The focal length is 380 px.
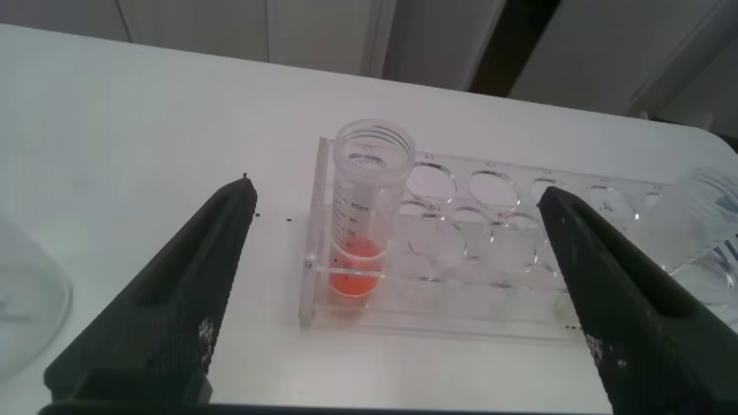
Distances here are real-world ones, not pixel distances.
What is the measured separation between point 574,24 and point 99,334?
4.772ft

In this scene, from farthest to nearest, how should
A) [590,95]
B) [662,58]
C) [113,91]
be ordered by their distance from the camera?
[590,95] > [662,58] > [113,91]

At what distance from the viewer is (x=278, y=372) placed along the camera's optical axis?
19.2 cm

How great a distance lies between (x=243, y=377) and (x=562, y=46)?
4.657ft

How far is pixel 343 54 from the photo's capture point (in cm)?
85.4

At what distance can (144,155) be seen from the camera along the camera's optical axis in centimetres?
25.8

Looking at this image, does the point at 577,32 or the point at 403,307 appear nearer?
the point at 403,307

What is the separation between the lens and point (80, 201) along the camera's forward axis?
229 mm

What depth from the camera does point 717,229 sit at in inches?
6.18

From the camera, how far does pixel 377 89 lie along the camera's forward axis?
347mm

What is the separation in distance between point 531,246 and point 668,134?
0.311 m

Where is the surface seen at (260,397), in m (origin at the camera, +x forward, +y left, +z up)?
(0.184, 0.053, -0.092)

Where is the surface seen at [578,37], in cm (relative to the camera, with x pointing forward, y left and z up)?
(120.4, -68.9, 56.6)

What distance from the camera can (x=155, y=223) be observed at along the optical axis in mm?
230

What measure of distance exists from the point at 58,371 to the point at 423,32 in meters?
1.050

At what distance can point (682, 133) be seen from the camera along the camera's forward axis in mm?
395

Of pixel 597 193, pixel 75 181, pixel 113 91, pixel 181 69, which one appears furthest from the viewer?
pixel 181 69

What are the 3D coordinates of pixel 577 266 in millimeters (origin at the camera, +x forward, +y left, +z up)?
(102, -58, -15)

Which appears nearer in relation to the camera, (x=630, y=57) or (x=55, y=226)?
(x=55, y=226)

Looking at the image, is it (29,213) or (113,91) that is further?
(113,91)

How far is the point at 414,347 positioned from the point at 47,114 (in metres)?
0.299

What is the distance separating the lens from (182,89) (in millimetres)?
303

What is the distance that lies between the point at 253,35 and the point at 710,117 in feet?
6.120
